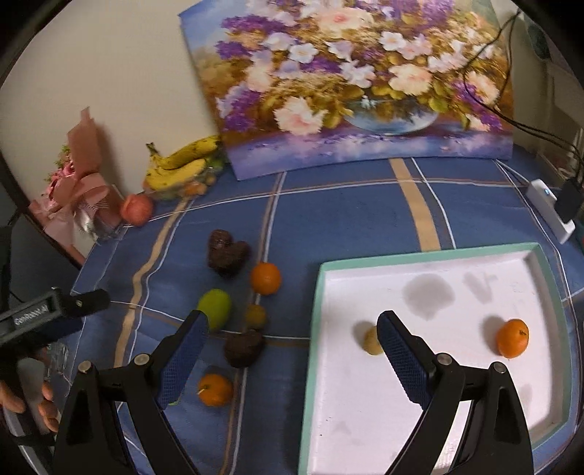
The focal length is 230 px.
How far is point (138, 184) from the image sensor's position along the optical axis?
1.841 ft

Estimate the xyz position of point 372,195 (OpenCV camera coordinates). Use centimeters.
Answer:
(11.5, -7.9, 29.7)

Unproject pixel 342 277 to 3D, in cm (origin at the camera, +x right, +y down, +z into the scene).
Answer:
(5.5, 2.8, 23.3)

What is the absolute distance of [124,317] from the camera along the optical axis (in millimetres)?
291

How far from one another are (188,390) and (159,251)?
0.258 meters

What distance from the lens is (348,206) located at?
0.296m

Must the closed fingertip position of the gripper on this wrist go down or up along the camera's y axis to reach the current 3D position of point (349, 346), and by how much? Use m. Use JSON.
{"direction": "down", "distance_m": 0.053}

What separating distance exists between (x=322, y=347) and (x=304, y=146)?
1.042 feet

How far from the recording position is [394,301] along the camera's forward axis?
20.4 centimetres

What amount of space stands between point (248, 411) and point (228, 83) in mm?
465

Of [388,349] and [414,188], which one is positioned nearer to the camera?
[388,349]

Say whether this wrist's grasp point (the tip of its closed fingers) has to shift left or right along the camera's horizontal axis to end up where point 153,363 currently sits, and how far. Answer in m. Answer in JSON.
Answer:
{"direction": "left", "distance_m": 0.052}

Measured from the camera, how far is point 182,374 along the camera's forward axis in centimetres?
7.4

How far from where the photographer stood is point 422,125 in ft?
0.946

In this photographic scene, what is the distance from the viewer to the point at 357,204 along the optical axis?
0.293 m

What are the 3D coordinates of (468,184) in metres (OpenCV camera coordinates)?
(0.281, -0.105, 0.260)

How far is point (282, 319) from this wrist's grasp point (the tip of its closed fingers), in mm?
108

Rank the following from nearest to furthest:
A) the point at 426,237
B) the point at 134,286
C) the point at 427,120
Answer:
the point at 426,237, the point at 427,120, the point at 134,286

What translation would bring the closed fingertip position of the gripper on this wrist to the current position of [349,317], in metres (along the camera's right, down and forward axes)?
(0.056, 0.029, 0.080)

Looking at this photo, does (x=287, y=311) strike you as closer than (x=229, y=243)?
Yes

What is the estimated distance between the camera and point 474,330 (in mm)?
156

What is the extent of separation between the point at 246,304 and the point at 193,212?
243 millimetres

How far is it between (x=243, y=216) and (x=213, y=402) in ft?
0.878

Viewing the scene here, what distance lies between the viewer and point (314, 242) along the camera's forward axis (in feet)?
0.906

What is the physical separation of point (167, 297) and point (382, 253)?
0.298 m

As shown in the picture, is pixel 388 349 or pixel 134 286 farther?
pixel 134 286

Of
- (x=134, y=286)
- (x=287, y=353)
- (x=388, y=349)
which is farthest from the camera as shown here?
(x=134, y=286)
